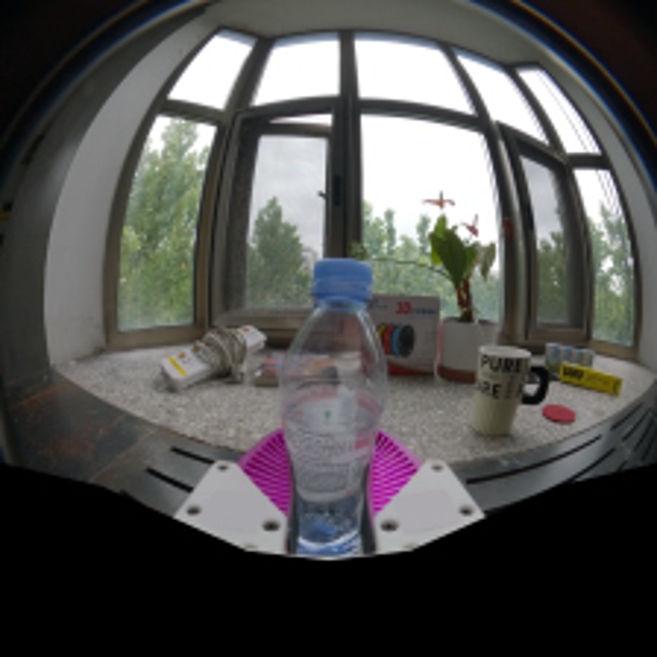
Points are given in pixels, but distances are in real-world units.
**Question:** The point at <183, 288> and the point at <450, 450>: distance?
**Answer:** 43.7 inches

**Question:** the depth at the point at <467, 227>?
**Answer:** 22.2 inches

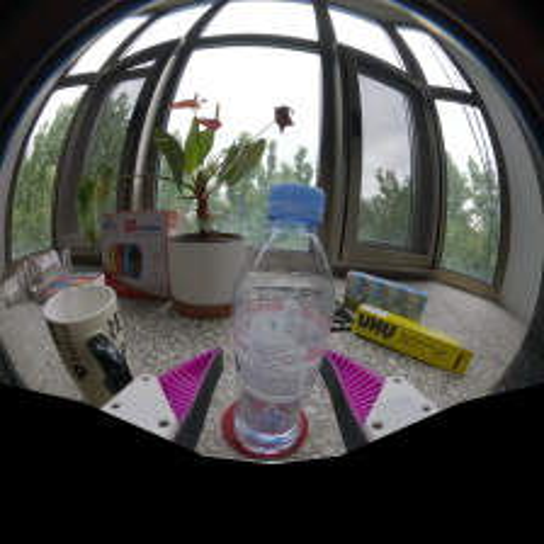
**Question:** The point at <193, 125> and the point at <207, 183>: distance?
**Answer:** 7.3 inches

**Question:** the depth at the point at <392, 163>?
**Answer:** 28.6 inches

